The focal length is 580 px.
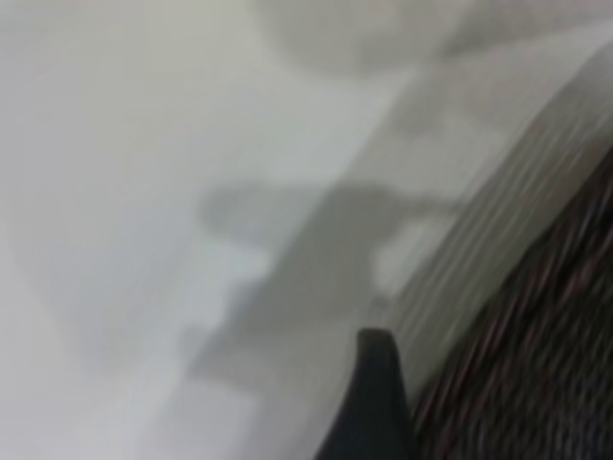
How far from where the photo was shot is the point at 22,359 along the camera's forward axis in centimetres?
27.9

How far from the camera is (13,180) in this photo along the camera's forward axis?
278 millimetres

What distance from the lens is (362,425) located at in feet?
0.293

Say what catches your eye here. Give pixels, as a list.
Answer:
- counter [116, 192]
